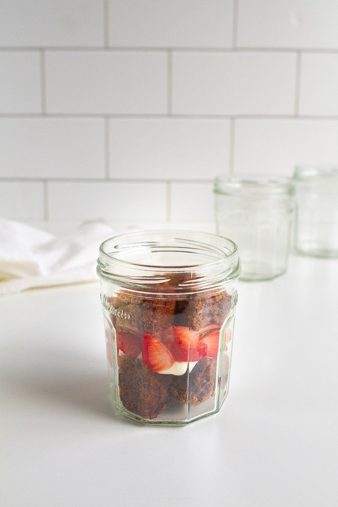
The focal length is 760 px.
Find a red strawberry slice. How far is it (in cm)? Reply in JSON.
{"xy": [156, 354], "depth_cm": 42.8}
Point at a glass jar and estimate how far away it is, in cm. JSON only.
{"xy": [168, 323], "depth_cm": 42.8}
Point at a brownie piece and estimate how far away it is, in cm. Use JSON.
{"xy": [142, 312], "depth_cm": 43.1}
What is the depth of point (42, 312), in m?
0.63
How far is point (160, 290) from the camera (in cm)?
42.8
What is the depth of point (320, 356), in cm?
53.4
